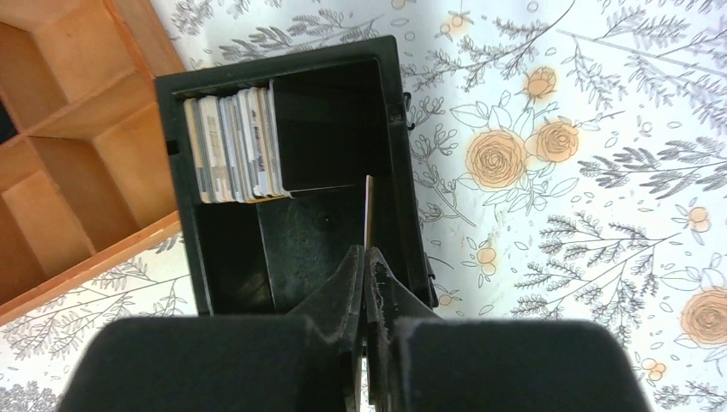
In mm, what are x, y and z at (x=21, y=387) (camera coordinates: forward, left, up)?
(297, 278, -143)

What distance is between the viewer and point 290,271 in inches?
10.42

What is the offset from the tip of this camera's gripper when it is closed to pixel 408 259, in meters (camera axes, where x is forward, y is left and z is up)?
(0.031, -0.021, -0.006)

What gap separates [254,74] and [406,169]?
0.280 feet

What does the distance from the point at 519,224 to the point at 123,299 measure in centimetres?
29.5

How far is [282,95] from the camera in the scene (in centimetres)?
17.6

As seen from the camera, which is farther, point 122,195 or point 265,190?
point 122,195

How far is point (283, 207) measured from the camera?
0.26 m

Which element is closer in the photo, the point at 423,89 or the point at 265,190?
the point at 265,190

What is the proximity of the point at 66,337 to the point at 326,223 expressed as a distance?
0.23 metres

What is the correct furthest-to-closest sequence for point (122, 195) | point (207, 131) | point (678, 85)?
point (122, 195), point (678, 85), point (207, 131)

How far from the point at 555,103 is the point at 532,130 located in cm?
2.2

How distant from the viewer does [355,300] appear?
9.0 centimetres

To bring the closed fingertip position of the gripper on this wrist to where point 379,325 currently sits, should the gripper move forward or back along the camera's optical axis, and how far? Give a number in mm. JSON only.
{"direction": "back", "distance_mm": 76}

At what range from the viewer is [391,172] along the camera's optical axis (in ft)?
0.59

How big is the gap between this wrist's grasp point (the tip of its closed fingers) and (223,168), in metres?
0.09

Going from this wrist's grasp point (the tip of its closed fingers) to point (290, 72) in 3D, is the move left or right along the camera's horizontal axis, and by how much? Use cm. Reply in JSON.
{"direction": "left", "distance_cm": 3.5}

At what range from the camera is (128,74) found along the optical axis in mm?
211

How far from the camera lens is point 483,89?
24.1 cm

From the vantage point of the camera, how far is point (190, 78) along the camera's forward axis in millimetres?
178

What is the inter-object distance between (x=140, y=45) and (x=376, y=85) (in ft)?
0.46

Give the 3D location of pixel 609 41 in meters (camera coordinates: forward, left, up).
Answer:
(0.231, -0.153, 0.106)

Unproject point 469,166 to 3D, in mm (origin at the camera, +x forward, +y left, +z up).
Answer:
(248, -68, 30)

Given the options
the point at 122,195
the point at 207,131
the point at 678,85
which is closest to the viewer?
the point at 207,131

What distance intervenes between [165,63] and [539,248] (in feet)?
0.89

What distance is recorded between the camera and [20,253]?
0.27 m

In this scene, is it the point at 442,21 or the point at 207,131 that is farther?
the point at 442,21
